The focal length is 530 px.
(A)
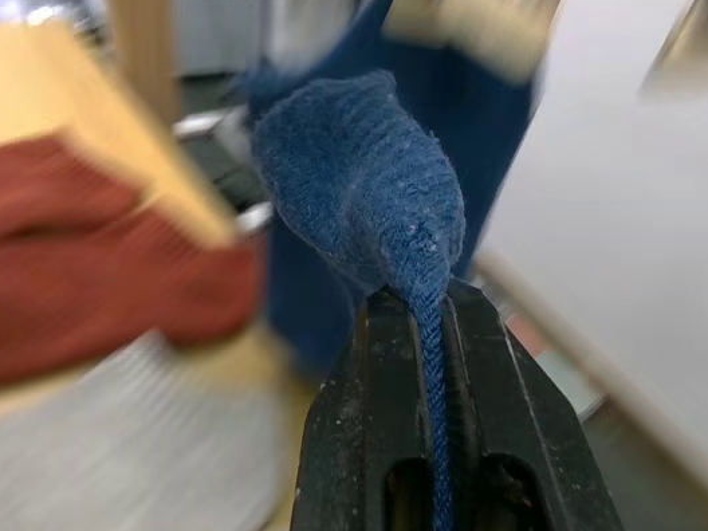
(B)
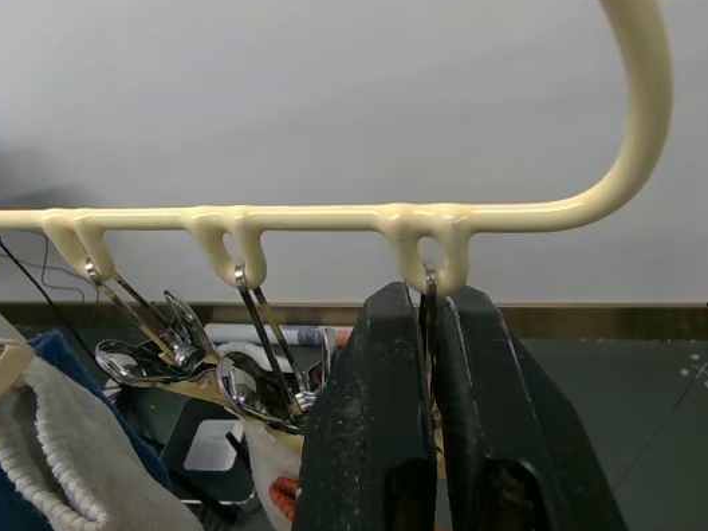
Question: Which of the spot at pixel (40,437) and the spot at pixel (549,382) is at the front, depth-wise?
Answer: the spot at pixel (549,382)

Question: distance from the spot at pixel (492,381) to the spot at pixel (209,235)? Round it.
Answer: 7 cm

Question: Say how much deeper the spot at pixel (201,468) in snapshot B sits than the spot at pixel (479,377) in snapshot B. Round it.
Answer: 86 cm

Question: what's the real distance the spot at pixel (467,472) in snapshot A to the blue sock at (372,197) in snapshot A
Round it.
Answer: 6 cm

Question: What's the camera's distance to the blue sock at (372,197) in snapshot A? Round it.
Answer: 10 cm

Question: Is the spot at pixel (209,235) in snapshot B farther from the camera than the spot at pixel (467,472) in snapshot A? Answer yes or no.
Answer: yes

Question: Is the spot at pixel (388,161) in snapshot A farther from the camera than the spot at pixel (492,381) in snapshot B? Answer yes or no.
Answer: yes

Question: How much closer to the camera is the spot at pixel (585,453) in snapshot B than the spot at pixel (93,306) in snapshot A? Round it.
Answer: 18 cm

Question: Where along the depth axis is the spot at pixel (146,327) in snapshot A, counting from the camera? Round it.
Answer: 24 cm

